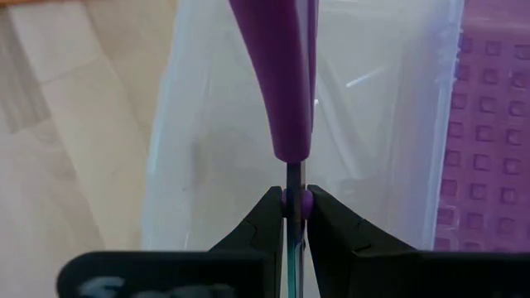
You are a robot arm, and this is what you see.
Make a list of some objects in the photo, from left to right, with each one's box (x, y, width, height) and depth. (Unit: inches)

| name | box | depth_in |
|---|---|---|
| clear plastic container | [142, 0, 321, 250] | 6.4 |
| purple plastic basket | [435, 0, 95, 252] | 5.8 |

